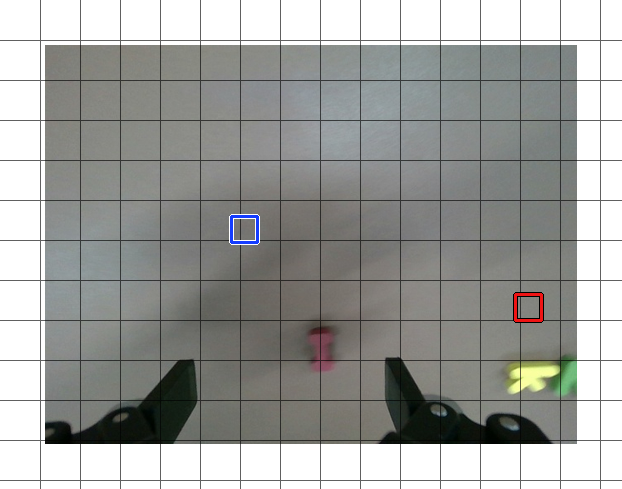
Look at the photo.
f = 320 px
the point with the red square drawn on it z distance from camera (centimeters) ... 23.4
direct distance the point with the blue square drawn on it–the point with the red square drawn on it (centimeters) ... 21.2
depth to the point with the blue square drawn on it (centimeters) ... 21.4
